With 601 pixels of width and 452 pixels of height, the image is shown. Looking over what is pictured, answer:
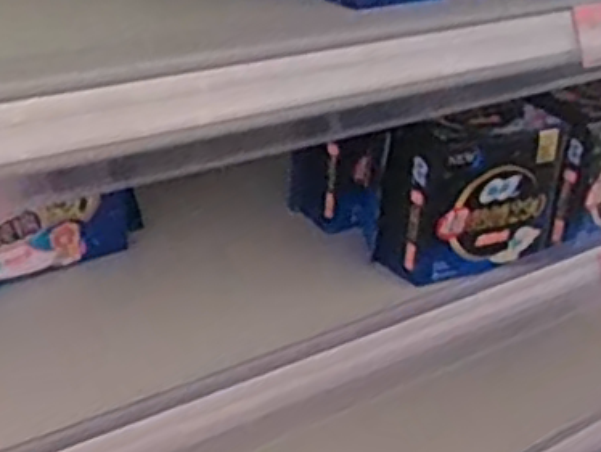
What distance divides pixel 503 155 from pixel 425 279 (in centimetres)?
10.5

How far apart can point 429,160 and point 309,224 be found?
0.514 feet

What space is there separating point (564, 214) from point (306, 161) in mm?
199

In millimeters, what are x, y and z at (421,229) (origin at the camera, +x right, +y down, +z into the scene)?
(84, 2, 628)

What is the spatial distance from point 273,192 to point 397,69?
0.772 feet

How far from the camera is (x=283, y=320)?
2.465ft

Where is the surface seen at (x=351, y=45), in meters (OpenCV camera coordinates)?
(0.028, -0.096, 0.492)

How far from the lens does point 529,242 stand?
66.6cm

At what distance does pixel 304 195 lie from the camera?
713 millimetres

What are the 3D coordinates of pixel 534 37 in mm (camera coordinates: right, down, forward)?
(141, -114, 545)

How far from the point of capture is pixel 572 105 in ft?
2.145

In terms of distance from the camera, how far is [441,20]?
1.716ft

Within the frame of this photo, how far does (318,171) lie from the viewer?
0.691 meters

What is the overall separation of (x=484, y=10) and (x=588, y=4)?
0.073 m

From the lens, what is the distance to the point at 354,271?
740mm

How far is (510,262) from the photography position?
2.206 feet

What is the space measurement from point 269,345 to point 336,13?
32.5 centimetres

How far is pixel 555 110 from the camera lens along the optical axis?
64.2cm
